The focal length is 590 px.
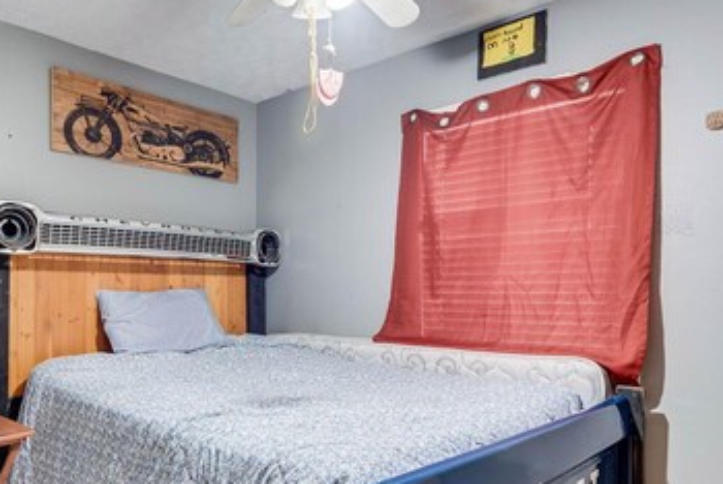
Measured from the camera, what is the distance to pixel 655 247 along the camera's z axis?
2447 mm

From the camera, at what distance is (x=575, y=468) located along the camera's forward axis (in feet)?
6.04

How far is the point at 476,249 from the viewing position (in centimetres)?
283

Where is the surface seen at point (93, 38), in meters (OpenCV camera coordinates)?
(-1.32, -0.99, 2.81)

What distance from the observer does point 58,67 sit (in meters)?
2.81

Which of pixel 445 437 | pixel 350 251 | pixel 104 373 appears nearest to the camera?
pixel 445 437

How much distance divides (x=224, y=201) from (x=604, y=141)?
2.12m

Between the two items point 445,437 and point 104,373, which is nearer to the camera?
point 445,437

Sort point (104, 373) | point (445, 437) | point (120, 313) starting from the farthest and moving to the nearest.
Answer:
1. point (120, 313)
2. point (104, 373)
3. point (445, 437)

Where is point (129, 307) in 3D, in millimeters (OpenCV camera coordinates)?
(-1166, 324, 2775)

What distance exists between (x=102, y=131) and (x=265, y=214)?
1183mm

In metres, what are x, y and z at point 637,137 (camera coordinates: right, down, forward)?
(1.02, -0.38, 2.48)

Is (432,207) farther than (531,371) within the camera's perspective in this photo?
Yes

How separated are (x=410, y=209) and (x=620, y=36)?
109 centimetres

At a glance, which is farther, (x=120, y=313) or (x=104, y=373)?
(x=120, y=313)

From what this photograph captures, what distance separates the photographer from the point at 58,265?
2655mm

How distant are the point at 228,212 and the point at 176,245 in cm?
67

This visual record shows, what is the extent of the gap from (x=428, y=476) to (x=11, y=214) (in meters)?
2.09

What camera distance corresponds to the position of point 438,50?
3111mm

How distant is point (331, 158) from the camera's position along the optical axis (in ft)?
11.5

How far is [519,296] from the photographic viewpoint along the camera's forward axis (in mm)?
2675

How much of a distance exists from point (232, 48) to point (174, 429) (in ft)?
7.00

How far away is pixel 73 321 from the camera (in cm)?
267
